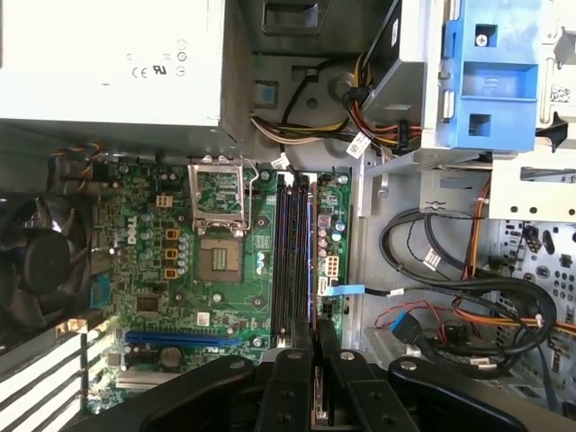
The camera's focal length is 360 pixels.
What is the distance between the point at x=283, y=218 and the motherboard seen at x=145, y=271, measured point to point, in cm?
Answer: That's roughly 14.1cm.
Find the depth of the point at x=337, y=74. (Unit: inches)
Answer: Around 13.1in.
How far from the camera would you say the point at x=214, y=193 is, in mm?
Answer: 330mm.
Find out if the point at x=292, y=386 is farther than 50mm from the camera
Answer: Yes.
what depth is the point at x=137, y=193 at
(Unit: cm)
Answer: It's 33.1cm away.
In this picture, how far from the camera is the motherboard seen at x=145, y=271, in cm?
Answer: About 33.5cm from the camera.
